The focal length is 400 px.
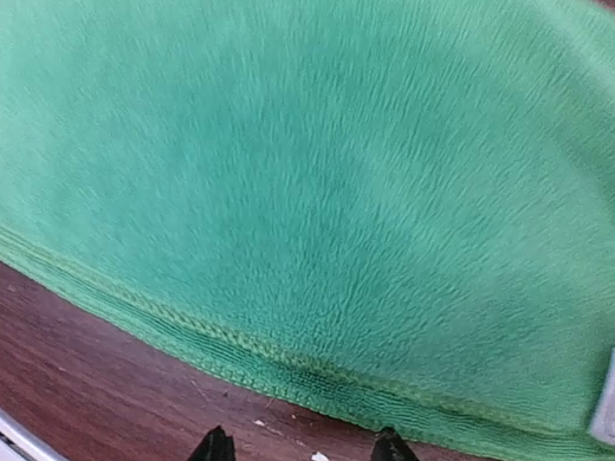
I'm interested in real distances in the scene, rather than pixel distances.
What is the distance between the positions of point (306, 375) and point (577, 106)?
0.125m

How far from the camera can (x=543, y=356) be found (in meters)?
0.114

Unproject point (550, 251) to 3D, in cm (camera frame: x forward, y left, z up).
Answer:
(10.6, -7.4, -0.6)

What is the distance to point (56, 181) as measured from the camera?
0.135 m

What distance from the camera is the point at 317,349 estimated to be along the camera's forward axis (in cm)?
12.4

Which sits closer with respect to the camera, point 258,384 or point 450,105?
point 450,105

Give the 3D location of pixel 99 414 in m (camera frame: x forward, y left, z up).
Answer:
(0.146, 0.090, -0.080)

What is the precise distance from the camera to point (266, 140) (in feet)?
0.398

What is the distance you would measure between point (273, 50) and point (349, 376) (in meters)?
0.107

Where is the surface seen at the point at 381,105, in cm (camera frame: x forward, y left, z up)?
(11.5, -2.2, 3.7)

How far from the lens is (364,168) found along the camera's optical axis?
11.7 cm

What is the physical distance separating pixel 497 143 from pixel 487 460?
111 millimetres

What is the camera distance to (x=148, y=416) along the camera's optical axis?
0.142 metres

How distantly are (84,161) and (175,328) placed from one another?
70 millimetres

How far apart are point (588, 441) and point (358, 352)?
0.100 m

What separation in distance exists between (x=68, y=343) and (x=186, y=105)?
0.112 meters

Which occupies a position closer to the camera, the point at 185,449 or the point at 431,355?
the point at 431,355

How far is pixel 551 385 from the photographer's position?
0.376 ft

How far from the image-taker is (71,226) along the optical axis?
0.135 metres

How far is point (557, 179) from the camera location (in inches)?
4.15
